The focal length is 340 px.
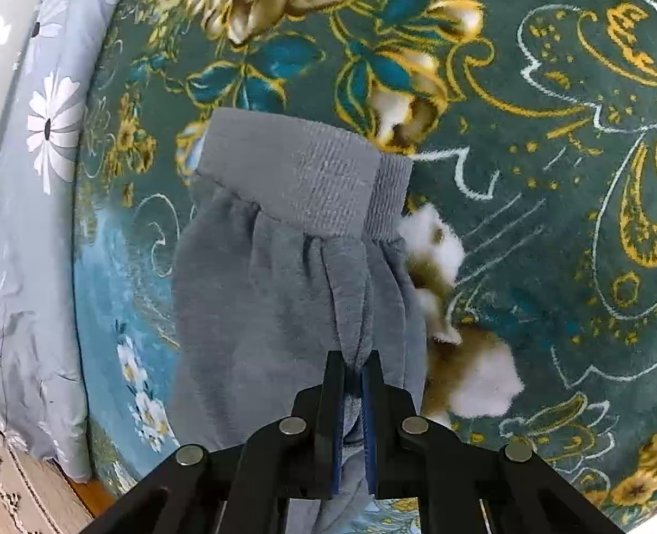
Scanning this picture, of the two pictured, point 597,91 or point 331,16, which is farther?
point 331,16

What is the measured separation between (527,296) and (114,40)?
0.534 meters

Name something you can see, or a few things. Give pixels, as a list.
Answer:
- grey garment (287, 302)

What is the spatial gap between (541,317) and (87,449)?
117.6 cm

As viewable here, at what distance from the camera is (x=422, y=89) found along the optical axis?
0.157m

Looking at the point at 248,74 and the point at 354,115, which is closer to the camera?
the point at 354,115

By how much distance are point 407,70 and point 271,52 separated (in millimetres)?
102

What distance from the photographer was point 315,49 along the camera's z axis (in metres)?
0.182

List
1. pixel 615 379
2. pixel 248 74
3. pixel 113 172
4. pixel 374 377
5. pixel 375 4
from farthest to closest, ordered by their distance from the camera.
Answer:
pixel 113 172
pixel 248 74
pixel 375 4
pixel 615 379
pixel 374 377

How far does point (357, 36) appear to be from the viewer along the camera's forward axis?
0.168m

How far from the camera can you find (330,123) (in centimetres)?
18.8

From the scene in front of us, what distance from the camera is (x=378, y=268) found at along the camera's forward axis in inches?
6.06

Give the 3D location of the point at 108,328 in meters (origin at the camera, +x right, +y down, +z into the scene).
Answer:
(-0.334, 0.092, 0.420)

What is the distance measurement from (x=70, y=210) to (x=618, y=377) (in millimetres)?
667

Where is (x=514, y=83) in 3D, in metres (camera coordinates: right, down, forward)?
(0.094, -0.094, 0.131)

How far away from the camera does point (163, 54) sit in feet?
0.842

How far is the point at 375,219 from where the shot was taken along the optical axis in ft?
0.543

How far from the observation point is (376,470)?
68 mm
